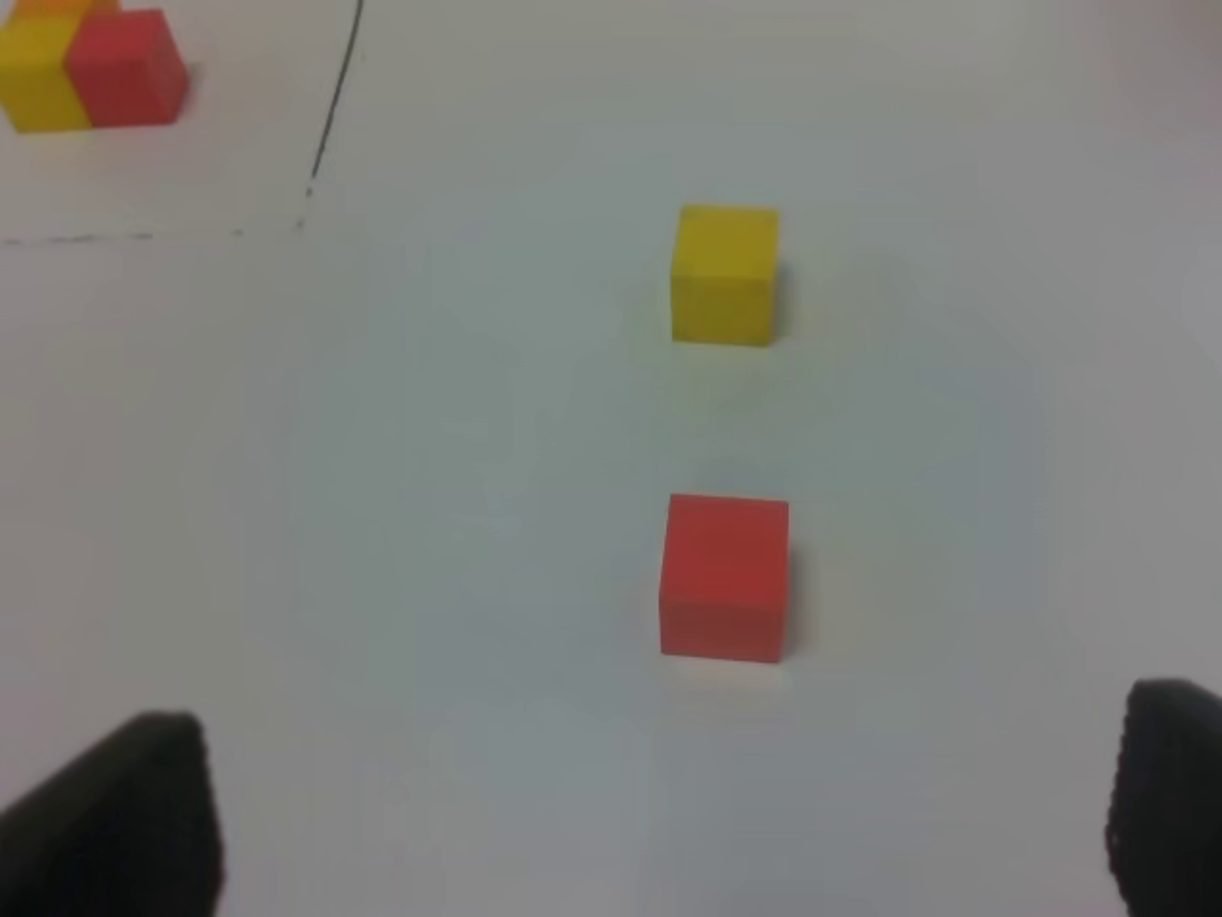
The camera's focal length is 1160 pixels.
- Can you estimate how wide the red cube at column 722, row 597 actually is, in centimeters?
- Roughly 4.0 centimeters.
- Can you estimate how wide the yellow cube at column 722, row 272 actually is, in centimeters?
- Roughly 3.9 centimeters.
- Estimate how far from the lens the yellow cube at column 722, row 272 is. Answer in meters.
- Roughly 0.454 meters.
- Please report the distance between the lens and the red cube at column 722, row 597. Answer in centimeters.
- Depth: 36.9 centimeters.
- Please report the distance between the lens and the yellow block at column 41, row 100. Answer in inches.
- It's 22.7 inches away.
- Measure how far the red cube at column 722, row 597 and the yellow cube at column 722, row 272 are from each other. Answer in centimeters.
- Best guess: 14.5 centimeters.
